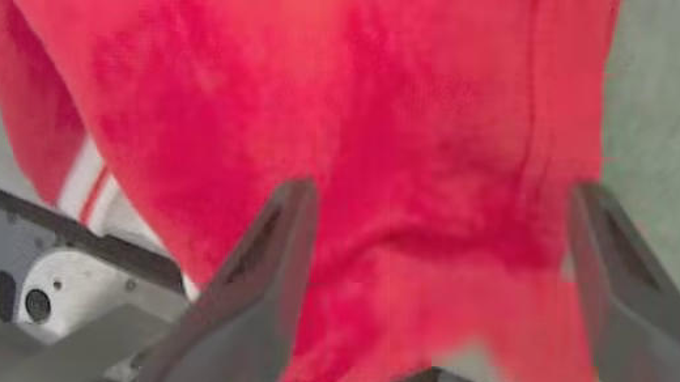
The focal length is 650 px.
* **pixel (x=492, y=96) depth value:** 0.128 meters
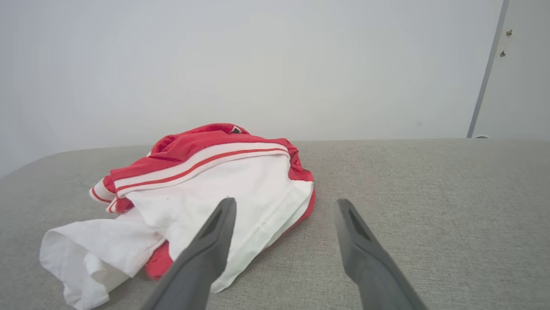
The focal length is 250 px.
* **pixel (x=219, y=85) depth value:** 0.591 meters
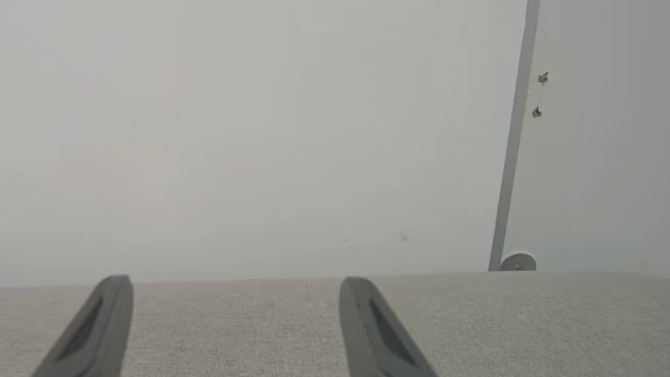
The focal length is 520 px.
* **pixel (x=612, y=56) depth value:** 0.612 meters
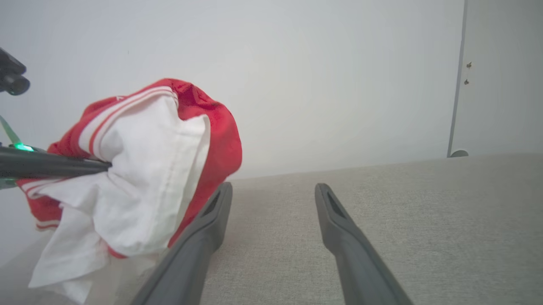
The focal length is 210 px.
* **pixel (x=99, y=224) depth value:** 0.154 meters
